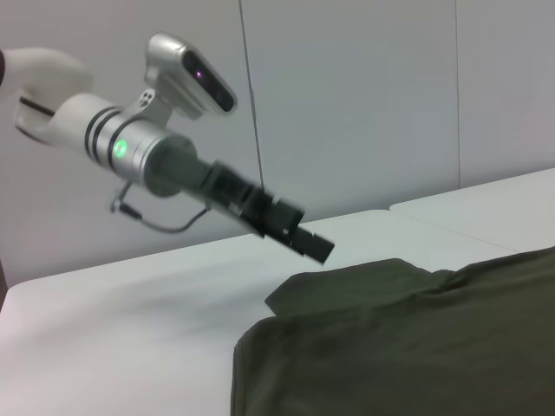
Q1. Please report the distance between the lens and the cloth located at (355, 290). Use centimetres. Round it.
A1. Roughly 57 cm from the viewpoint.

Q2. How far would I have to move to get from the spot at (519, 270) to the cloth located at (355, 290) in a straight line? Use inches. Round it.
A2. Just about 7 in.

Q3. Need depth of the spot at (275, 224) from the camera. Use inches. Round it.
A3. It's roughly 20 in from the lens.

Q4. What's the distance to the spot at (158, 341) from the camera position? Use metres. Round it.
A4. Roughly 0.53 m.

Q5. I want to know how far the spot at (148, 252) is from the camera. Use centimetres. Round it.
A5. It's about 83 cm away.

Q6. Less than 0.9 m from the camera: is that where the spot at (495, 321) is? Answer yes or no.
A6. yes

